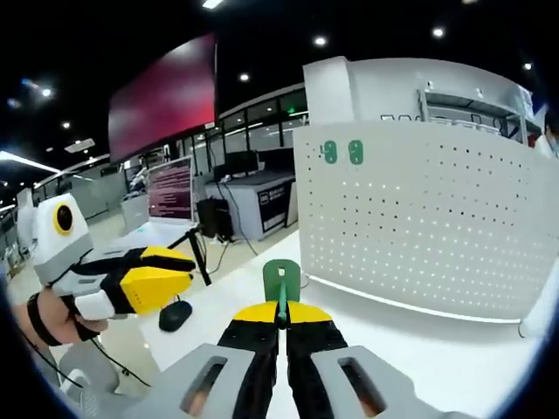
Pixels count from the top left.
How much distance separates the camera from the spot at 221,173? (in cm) Around 267cm.
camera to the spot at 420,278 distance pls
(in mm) It's roughly 275mm from the lens.
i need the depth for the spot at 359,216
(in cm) Somewhere near 33cm.
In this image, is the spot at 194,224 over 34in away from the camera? no
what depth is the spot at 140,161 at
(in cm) 416cm.
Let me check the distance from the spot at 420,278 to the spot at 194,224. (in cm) Close to 67cm.
